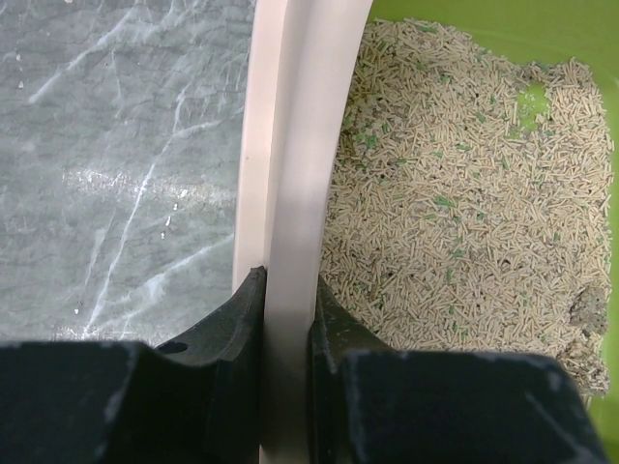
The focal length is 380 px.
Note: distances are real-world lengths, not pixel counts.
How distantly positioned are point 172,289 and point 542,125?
0.265 metres

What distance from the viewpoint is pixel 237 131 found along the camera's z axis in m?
0.236

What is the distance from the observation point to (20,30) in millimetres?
219

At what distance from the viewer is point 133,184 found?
22.8 cm

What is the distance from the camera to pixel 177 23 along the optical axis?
23.1cm

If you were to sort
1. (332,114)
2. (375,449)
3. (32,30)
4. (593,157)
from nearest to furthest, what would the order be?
(375,449) < (332,114) < (32,30) < (593,157)

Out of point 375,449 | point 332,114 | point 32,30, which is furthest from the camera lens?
point 32,30

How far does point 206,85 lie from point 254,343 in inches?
7.64

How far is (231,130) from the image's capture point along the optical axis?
23.6cm

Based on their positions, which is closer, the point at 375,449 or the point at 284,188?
the point at 375,449

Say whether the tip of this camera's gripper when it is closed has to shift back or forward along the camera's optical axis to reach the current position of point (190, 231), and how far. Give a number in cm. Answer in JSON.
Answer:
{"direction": "forward", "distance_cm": 8.3}

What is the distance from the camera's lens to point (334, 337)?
8.2cm

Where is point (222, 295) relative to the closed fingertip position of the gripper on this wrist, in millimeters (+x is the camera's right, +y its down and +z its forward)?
(-47, 20, 86)

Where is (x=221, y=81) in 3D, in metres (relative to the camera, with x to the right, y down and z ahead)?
(-0.054, -0.095, 0.235)

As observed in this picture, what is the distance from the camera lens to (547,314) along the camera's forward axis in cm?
24.6

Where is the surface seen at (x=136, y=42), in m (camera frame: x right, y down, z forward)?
(-0.104, -0.117, 0.228)

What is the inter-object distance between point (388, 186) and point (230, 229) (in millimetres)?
104

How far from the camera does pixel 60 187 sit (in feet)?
0.729

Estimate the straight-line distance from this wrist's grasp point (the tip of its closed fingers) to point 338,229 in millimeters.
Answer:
96

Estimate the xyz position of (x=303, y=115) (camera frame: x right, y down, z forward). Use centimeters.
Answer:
(-0.1, -2.7, 8.6)

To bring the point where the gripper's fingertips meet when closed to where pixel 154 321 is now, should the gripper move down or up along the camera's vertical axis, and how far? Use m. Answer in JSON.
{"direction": "down", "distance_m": 0.035}

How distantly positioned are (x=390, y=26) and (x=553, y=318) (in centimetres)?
21.9

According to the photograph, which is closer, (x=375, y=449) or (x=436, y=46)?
(x=375, y=449)

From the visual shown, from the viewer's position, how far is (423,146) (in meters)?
0.247

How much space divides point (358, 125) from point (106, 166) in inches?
6.22

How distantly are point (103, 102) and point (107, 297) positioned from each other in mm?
117

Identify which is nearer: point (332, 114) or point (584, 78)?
point (332, 114)
